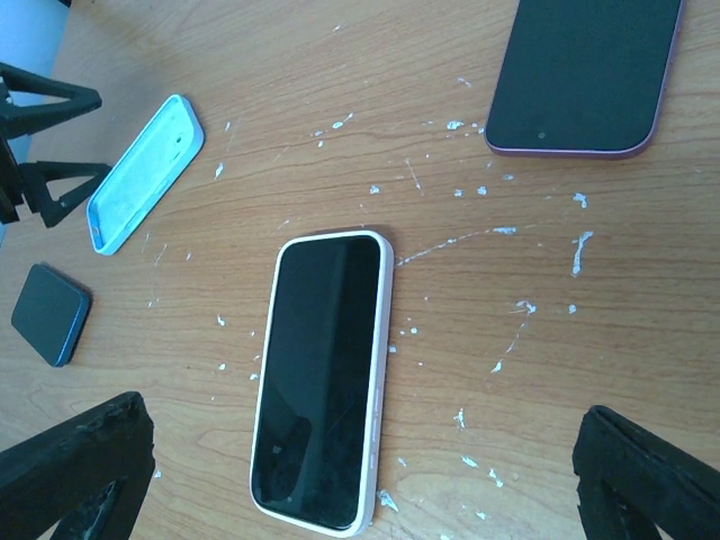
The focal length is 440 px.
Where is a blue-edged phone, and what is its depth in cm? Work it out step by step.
Pixel: (51, 312)
Opposite edges: (36, 350), (65, 276)
Size in the image = sqrt((65 - 36)**2 + (350 - 276)**2) = 79 px
Physical size ~ 7.5 cm
Depth = focal length * physical size / size in the image = 440 * 7.5 / 79 = 41.8 cm
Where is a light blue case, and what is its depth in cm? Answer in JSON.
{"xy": [169, 143], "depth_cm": 38.9}
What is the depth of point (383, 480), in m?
0.212
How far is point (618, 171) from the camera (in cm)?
18.7
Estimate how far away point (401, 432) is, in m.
0.213
